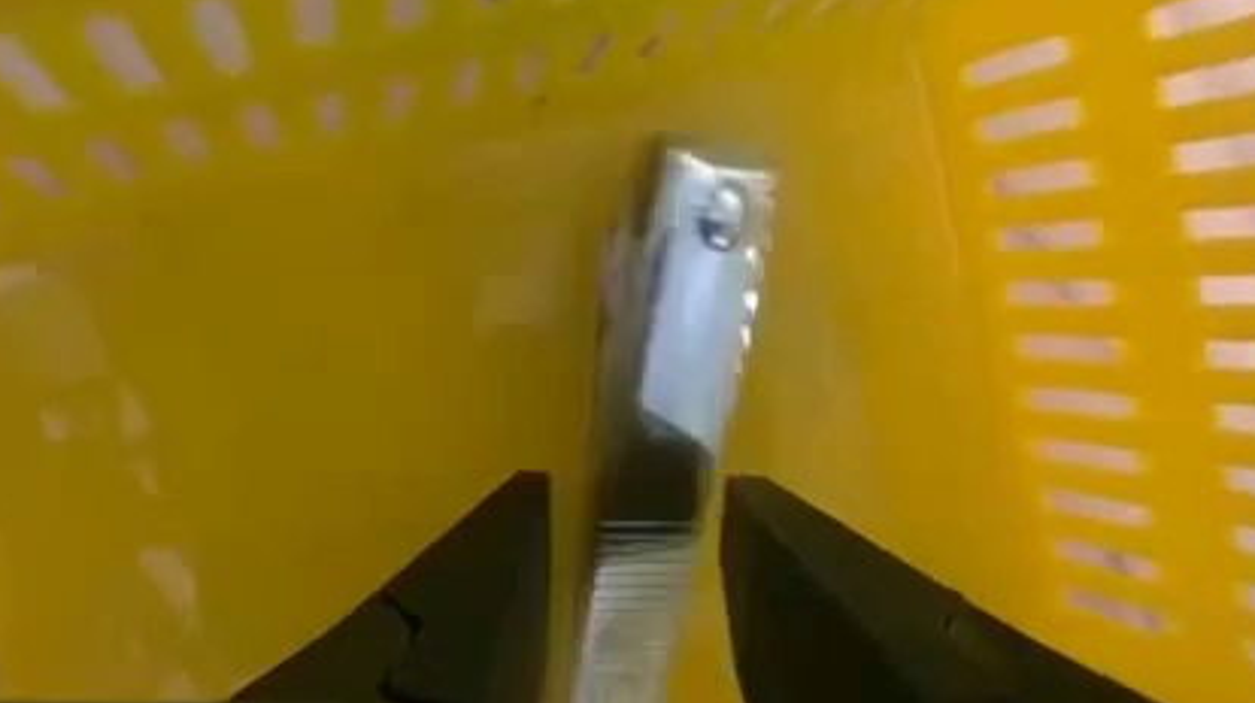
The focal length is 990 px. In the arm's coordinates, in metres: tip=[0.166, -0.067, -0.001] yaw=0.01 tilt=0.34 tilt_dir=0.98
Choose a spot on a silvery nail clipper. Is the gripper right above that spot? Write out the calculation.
Silvery nail clipper: at (659, 446)
Going straight down, the gripper lands at: (656, 508)
Offset right in the picture ≈ -0.001 m
Offset up in the picture ≈ 0.007 m
Picture right, in the arm's axes = (cos(yaw), sin(yaw)) = (cos(0.01), sin(0.01)) = (1.000, 0.010)
Picture up, in the arm's axes = (-sin(yaw), cos(yaw)) = (-0.010, 1.000)
Move = offset right · picture right + offset up · picture up = -0.001 · (1.000, 0.010) + 0.007 · (-0.010, 1.000) = (-0.001, 0.007) m
Goal = tip + move = (0.166, -0.067) + (-0.001, 0.007) = (0.165, -0.060) m
Distance to move = √((-0.001)² + 0.007²) = 0.007 m
Lined up (within 0.02 m)? 0.007 < 0.02, so yes
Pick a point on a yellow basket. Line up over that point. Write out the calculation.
Yellow basket: at (1177, 246)
Going straight down, the gripper lands at: (656, 508)
Offset right in the picture ≈ 0.056 m
Offset up in the picture ≈ 0.028 m
Picture right, in the arm's axes = (cos(yaw), sin(yaw)) = (cos(0.01), sin(0.01)) = (1.000, 0.010)
Picture up, in the arm's axes = (-sin(yaw), cos(yaw)) = (-0.010, 1.000)
Move = offset right · picture right + offset up · picture up = 0.056 · (1.000, 0.010) + 0.028 · (-0.010, 1.000) = (0.056, 0.029) m
Goal = tip + move = (0.166, -0.067) + (0.056, 0.029) = (0.222, -0.038) m
Distance to move = √(0.056² + 0.029²) = 0.063 m
Lined up already (within 0.02 m)? 0.063 ≥ 0.02, so no
